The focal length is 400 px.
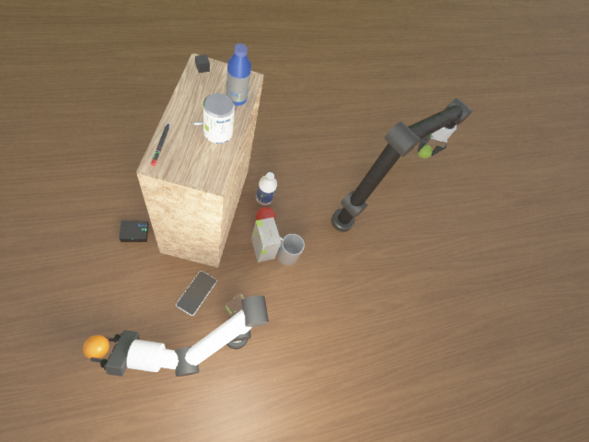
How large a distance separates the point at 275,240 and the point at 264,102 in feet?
2.483

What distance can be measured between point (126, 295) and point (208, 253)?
1.006ft

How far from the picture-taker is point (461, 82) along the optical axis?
6.946ft

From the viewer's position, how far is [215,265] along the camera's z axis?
1408 millimetres

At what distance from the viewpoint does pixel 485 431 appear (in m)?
1.359

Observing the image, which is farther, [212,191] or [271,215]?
[271,215]

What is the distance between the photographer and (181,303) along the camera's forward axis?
4.388 feet

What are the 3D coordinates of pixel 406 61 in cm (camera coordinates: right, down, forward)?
(59.2, -84.6, 210.4)

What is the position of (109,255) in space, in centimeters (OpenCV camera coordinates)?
(-63.8, 11.9, 136.7)

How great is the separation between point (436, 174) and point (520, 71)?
39.66 inches

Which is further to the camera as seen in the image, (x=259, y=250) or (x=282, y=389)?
(x=259, y=250)

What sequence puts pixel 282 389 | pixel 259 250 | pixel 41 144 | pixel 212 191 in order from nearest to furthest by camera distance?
pixel 212 191
pixel 282 389
pixel 259 250
pixel 41 144

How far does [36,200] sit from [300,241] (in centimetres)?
94.4

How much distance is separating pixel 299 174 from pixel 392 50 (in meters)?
0.987

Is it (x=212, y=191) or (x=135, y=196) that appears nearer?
(x=212, y=191)

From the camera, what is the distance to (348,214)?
148.7cm

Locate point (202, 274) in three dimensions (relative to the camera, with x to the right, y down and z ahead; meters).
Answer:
(-0.324, 0.189, 1.392)

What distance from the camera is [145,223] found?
1409 millimetres

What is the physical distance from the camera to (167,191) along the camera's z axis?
99.3cm

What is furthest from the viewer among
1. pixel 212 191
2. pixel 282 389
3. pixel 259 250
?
pixel 259 250

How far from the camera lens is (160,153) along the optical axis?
97.7cm

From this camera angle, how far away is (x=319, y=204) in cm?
161.9

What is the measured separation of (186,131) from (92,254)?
0.636 metres
